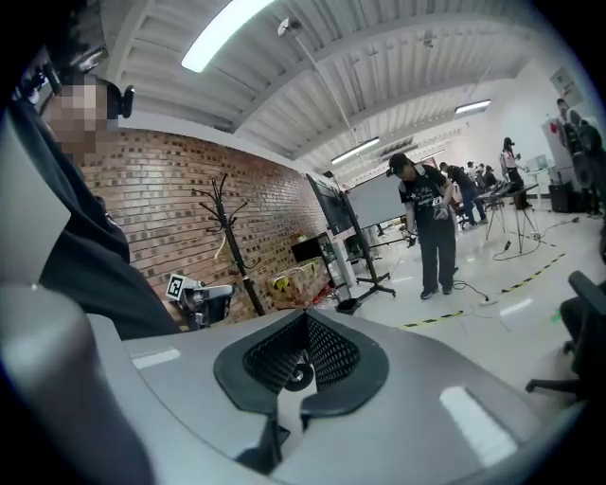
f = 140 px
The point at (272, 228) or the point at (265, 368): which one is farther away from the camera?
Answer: point at (272, 228)
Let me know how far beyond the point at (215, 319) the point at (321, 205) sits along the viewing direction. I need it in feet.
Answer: 3.5
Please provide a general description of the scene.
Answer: The photograph shows a bright indoor workspace with a white beamed ceiling, a glossy pale floor and a brick-patterned wall on the left. Several people are standing around the room, including a person in a dark cap and dark clothing near the centre. Part of a gripper occupies the foreground, and cables and yellow-and-black tape are visible on the floor.
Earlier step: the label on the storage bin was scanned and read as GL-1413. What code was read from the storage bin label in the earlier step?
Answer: GL-1413
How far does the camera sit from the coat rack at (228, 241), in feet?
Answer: 3.0
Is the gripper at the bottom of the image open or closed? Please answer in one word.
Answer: Open
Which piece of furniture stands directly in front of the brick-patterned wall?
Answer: A dark coat rack
